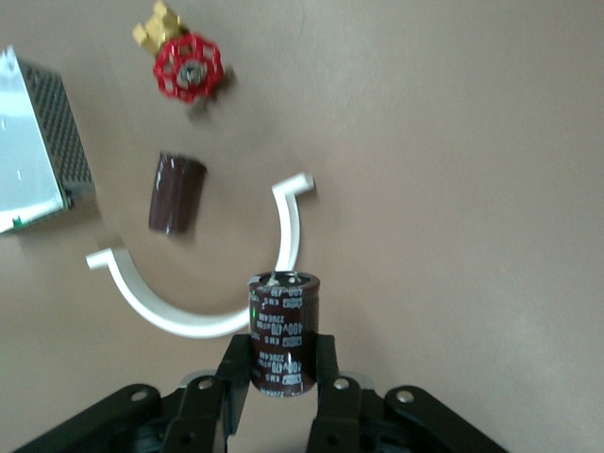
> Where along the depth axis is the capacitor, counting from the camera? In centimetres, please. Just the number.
14.6
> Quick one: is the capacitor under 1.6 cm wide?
nope
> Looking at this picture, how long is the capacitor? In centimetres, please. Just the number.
5.1
